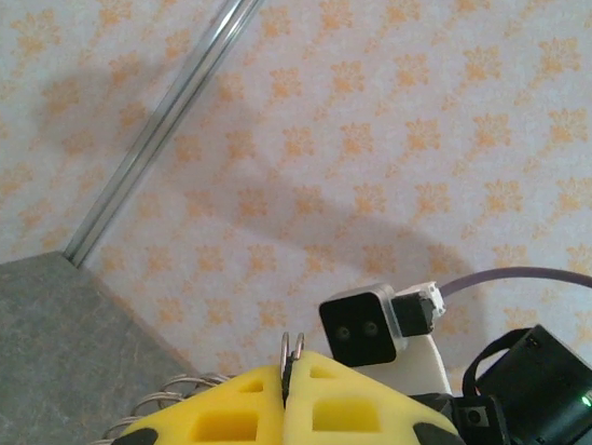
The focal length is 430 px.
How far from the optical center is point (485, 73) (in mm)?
605

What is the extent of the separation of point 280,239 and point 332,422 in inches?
24.68

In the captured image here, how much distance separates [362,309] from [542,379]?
0.383 feet

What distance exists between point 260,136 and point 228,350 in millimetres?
369

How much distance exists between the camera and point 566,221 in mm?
606

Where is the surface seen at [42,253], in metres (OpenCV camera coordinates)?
(-0.428, 0.052, 0.697)

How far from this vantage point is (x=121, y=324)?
68.5cm

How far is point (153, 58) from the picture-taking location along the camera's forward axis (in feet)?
1.943

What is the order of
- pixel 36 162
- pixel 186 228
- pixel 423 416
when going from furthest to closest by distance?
pixel 186 228 → pixel 36 162 → pixel 423 416

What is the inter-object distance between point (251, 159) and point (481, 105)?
0.353 meters

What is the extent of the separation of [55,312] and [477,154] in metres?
0.659

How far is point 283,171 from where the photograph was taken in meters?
0.684

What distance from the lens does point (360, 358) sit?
0.248 m

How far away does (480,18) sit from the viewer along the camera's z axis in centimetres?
59.8

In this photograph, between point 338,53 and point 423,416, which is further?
point 338,53

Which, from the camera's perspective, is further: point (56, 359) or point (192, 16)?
point (192, 16)

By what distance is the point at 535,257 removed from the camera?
2.033ft

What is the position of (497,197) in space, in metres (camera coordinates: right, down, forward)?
(0.291, -0.037, 0.621)

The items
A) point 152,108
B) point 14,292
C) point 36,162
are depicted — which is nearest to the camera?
point 36,162

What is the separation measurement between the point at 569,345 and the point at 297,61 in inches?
22.99

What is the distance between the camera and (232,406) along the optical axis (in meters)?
0.070

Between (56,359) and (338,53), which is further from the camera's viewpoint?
(338,53)

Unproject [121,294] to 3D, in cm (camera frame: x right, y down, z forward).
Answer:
(-32.2, 13.2, 76.9)
